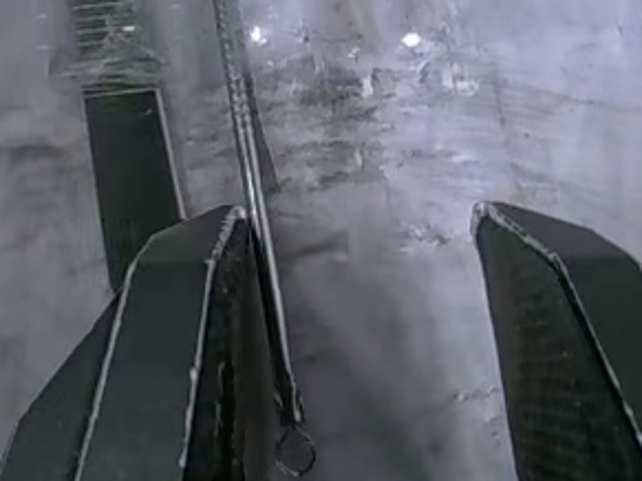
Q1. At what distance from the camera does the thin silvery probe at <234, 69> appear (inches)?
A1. 4.5 inches.

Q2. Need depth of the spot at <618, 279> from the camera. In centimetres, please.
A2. 7.5 centimetres.

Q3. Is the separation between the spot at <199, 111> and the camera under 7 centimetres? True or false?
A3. False.

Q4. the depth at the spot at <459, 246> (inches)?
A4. 4.2 inches.

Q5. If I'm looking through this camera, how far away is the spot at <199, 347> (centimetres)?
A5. 6.8 centimetres.

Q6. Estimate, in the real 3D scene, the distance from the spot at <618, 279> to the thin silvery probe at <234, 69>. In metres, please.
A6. 0.060 metres.

